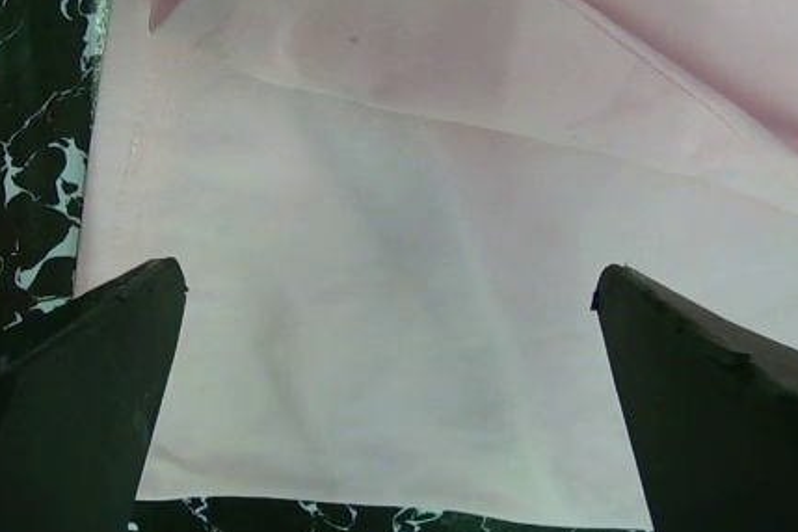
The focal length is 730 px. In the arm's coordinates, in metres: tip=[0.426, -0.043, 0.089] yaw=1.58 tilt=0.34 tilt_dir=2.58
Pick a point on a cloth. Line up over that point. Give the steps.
Cloth: at (495, 13)
Going straight down, the gripper lands at: (347, 108)
Error right in the picture ≈ 0.041 m
Error up in the picture ≈ 0.027 m
Picture right, in the arm's axes = (cos(yaw), sin(yaw)) = (cos(1.58), sin(1.58)) = (-0.009, 1.000)
Picture up, in the arm's axes = (-sin(yaw), cos(yaw)) = (-1.000, -0.009)
Move = error right × picture right + error up × picture up = 0.041 × (-0.009, 1.000) + 0.027 × (-1.000, -0.009) = (-0.027, 0.041) m
New position = tip + move = (0.426, -0.043) + (-0.027, 0.041) = (0.399, -0.002) m
Length of the move = √((-0.027)² + 0.041²) = 0.049 m
Lined up before the move (within 0.02 m)? 0.049 ≥ 0.02, so no
